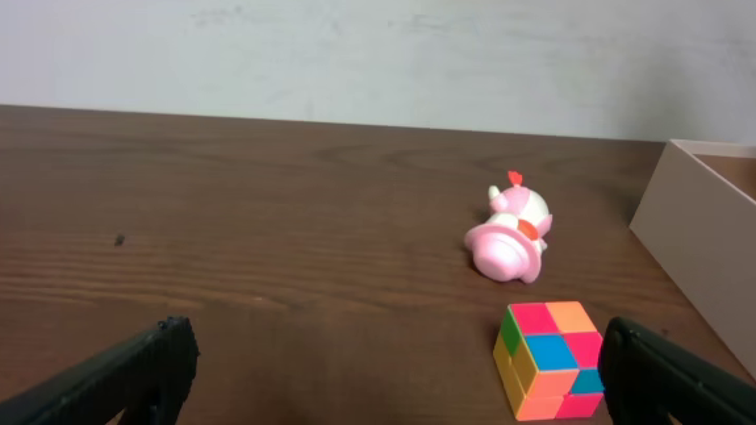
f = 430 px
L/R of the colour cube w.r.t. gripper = right
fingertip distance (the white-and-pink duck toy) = 26 centimeters
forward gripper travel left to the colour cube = 11 centimeters
